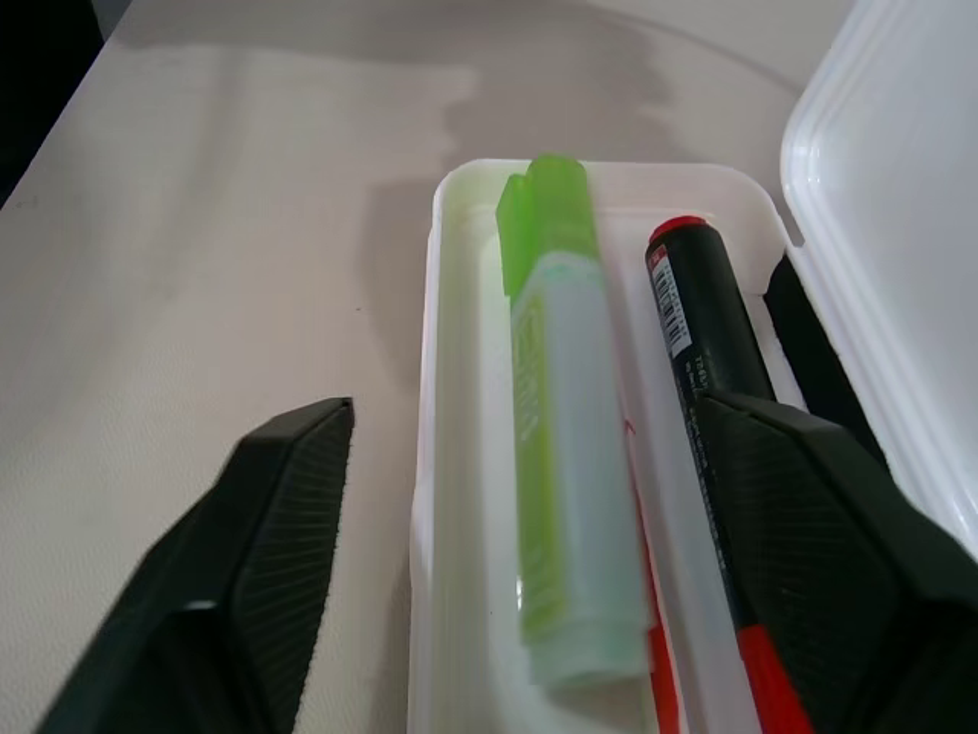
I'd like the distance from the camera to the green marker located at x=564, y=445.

Roughly 12.3 cm from the viewpoint.

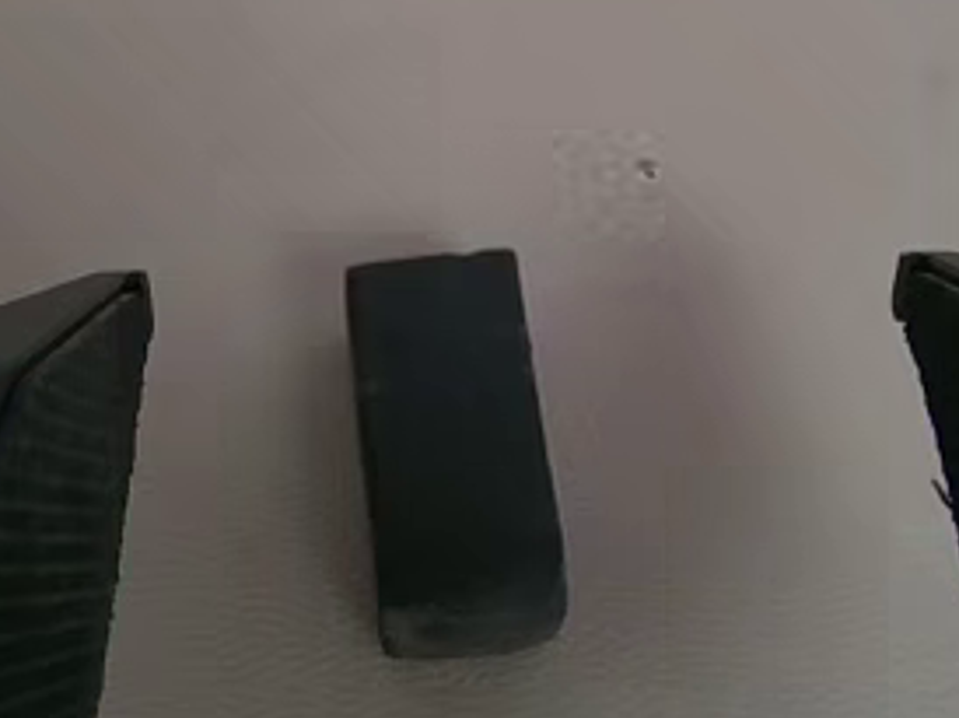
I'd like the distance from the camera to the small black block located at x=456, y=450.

Roughly 11.7 cm from the viewpoint.

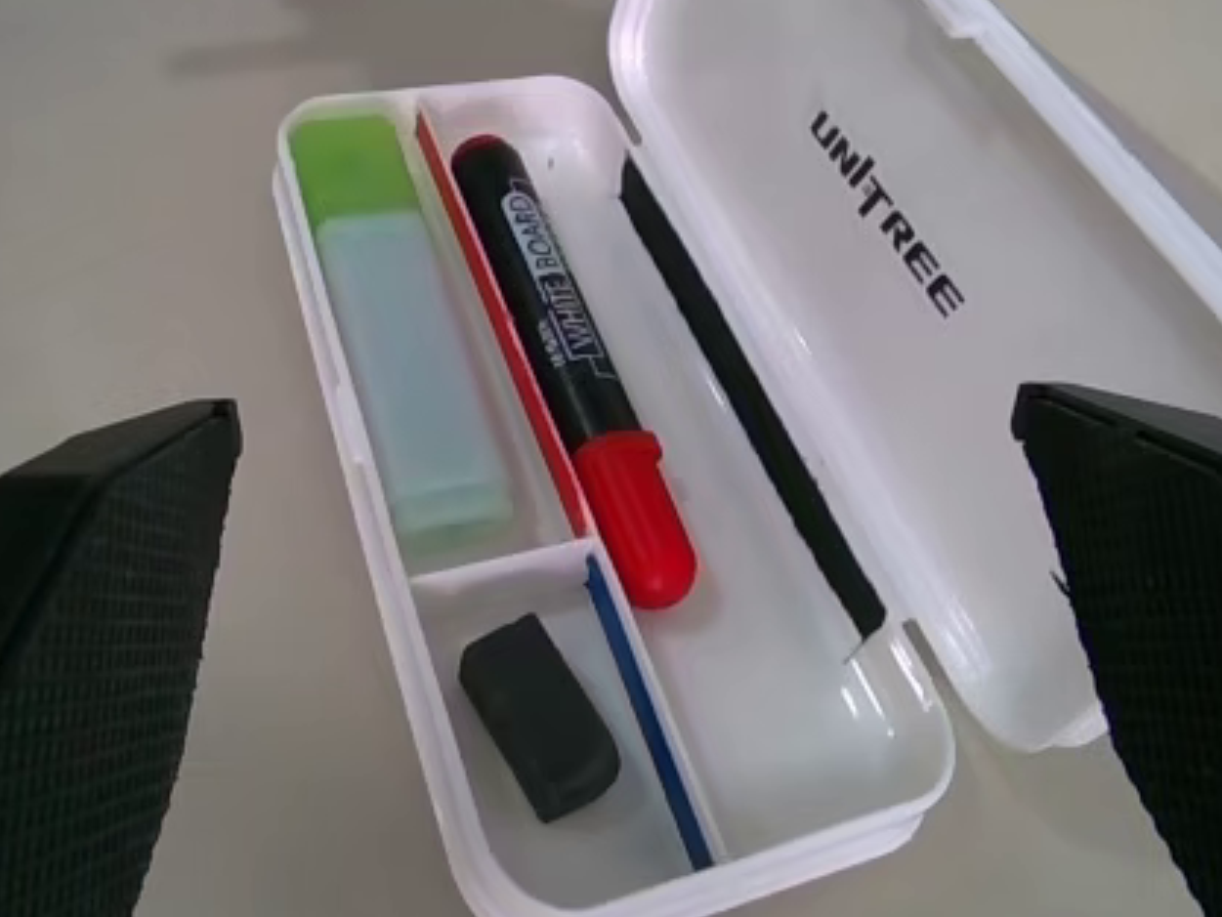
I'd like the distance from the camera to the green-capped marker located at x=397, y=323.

Roughly 27.1 cm from the viewpoint.

